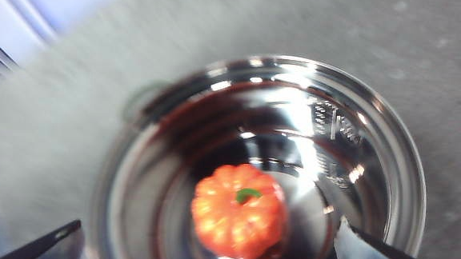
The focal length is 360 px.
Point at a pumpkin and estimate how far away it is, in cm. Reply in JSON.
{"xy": [238, 209], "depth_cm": 28.6}
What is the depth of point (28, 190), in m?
0.494
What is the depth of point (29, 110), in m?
0.578
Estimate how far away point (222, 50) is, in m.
0.529
